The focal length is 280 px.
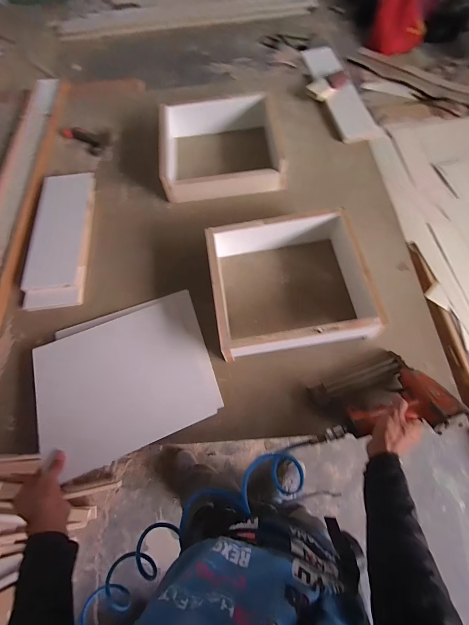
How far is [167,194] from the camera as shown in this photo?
811 millimetres

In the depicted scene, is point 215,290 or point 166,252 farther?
point 166,252

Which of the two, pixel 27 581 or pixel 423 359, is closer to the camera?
pixel 27 581

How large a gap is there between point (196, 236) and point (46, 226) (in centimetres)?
40.2

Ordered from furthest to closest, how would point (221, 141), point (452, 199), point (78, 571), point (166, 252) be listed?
point (452, 199)
point (78, 571)
point (221, 141)
point (166, 252)

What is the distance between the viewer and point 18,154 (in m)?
0.888

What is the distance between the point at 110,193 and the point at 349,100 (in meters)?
0.815

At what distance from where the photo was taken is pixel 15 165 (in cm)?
87.3

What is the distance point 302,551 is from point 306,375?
11.93 inches

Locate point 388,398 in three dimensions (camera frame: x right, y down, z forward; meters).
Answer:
(0.310, 0.173, 0.575)

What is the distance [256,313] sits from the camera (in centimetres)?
69.5

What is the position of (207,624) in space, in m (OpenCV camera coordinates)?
(-0.027, 0.316, 0.289)

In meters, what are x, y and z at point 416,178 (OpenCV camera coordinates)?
(1.018, -0.752, 1.595)

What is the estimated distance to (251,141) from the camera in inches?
34.99

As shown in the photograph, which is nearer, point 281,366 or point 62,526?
point 62,526

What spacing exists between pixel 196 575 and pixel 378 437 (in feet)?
1.120

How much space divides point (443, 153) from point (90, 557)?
2902 mm

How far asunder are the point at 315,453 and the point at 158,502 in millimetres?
703

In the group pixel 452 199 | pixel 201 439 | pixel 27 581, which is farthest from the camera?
pixel 452 199

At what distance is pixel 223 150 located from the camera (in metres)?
0.890

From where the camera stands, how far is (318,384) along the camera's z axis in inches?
23.80

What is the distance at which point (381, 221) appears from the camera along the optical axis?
781 millimetres

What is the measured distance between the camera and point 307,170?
894 millimetres
